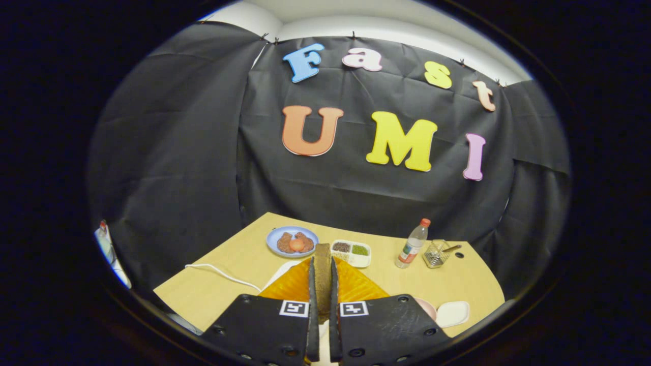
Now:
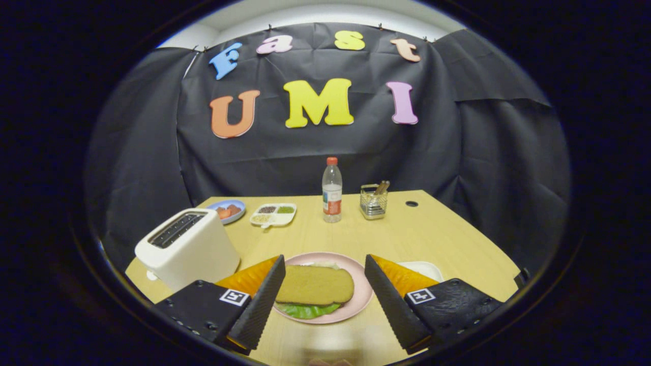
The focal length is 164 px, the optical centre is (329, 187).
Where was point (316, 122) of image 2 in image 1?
[397, 162]
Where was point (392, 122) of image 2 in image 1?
[462, 177]
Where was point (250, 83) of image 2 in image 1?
[333, 98]
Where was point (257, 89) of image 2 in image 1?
[340, 108]
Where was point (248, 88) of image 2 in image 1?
[330, 103]
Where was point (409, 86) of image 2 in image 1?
[483, 140]
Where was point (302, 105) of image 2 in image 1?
[387, 141]
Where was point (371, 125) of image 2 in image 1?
[444, 177]
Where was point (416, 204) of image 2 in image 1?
[462, 256]
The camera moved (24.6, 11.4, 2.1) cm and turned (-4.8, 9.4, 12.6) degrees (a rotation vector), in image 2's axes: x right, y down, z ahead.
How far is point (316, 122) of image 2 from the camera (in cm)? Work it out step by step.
In image 1: (397, 162)
Lens distortion: too large to triangulate
Depth by eye ≈ 79.8 cm
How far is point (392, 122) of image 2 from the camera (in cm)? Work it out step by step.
In image 1: (462, 177)
Lens distortion: too large to triangulate
Depth by eye ≈ 79.2 cm
